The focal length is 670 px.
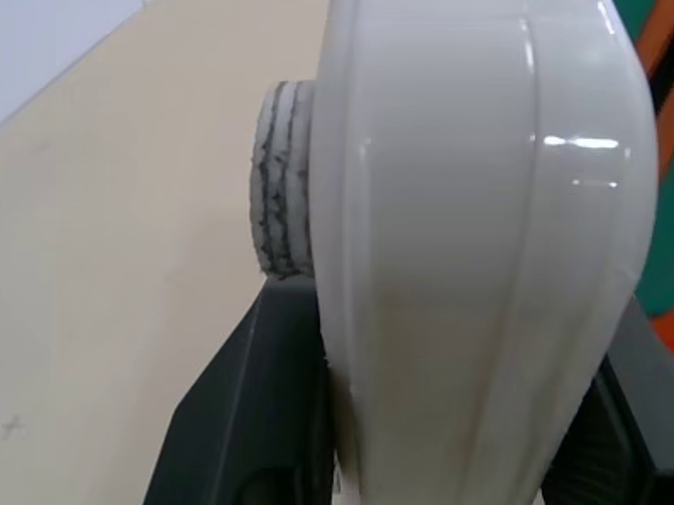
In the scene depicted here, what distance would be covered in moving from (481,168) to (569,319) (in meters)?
0.015

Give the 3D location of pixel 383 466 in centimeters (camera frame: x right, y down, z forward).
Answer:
(0.5, 2.2, 7.0)

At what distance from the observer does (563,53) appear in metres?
0.054

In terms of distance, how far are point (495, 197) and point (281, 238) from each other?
2.3 cm

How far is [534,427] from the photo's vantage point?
0.063 metres

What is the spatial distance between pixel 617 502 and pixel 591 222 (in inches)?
0.99

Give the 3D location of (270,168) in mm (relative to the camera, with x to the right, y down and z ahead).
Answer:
(-6, -8, 66)

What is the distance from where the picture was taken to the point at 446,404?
6.2 centimetres

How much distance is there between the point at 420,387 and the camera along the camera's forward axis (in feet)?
0.200

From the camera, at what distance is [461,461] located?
6.8cm

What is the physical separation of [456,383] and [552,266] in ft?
0.047

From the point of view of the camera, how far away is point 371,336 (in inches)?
2.29

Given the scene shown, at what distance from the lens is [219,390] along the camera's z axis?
0.212 ft

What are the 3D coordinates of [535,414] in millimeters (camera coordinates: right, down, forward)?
(19, 15, 62)

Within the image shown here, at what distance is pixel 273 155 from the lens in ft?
0.216

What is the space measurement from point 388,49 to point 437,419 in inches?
1.35

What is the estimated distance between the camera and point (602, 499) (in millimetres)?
60

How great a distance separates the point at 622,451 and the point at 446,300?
20 mm
